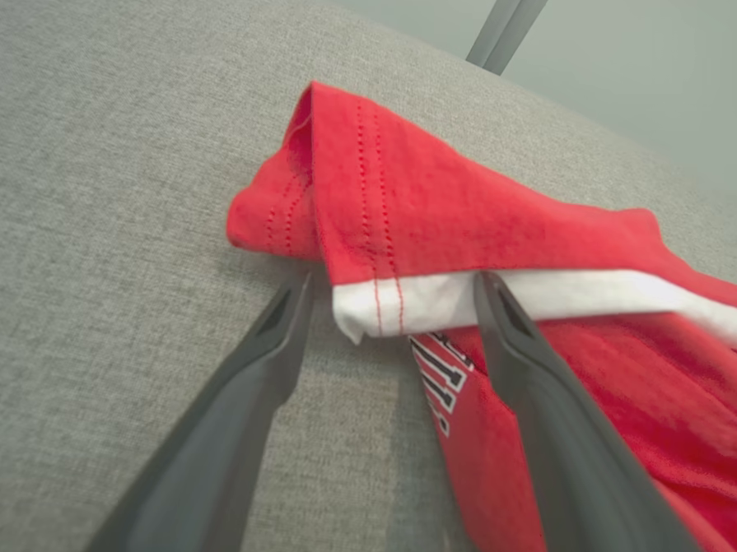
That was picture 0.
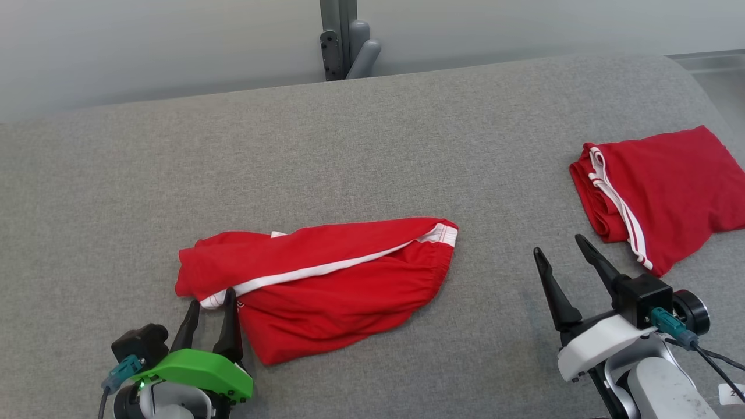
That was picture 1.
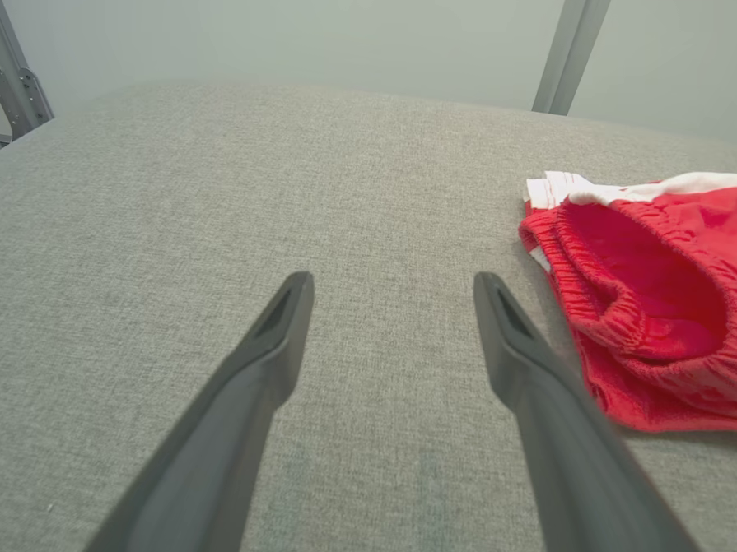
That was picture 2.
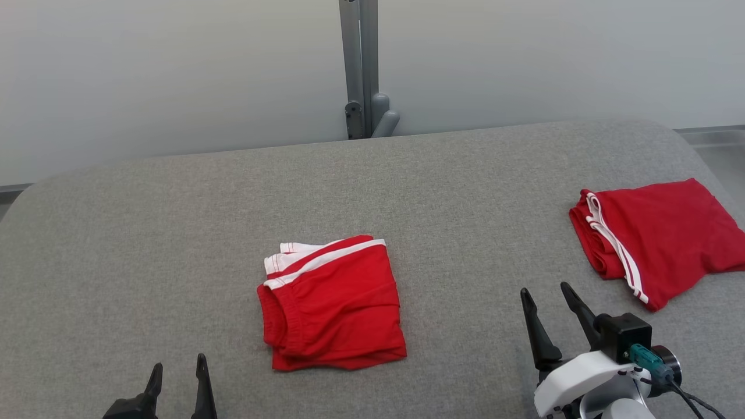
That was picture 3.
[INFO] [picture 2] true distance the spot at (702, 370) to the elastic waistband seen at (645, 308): 3.7 centimeters
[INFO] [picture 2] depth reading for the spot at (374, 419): 16.0 centimeters
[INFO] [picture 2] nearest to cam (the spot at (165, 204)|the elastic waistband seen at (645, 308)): The elastic waistband seen at (645, 308)
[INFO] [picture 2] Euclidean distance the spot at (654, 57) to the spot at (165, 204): 77.2 centimeters
